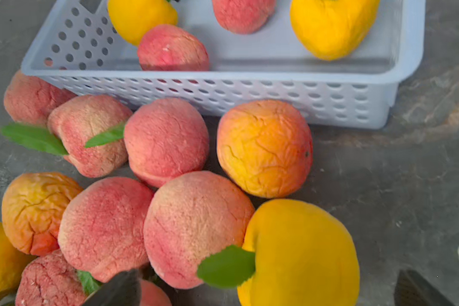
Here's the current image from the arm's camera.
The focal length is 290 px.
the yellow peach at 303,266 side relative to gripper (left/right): right
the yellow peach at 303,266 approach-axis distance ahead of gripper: 3.5 cm
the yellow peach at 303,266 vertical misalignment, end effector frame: 3.7 cm down
